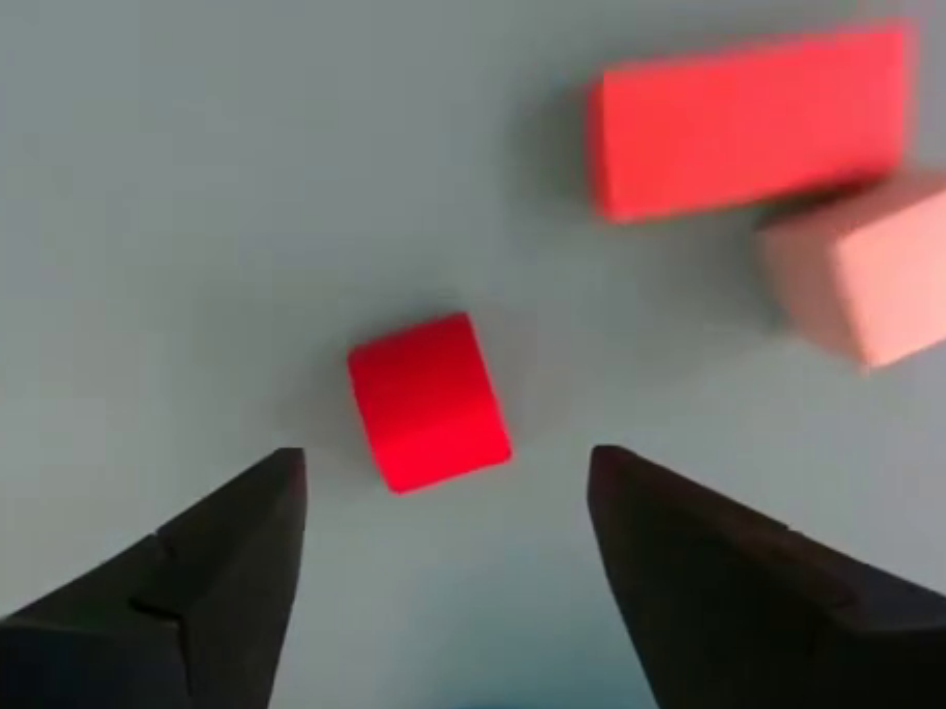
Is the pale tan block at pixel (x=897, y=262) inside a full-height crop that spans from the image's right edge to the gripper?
yes

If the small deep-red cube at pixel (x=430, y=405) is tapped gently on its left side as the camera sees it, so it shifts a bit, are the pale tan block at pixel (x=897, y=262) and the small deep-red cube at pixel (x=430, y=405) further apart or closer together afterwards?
closer together

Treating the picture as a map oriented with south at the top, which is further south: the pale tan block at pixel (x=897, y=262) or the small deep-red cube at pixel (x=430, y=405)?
the pale tan block

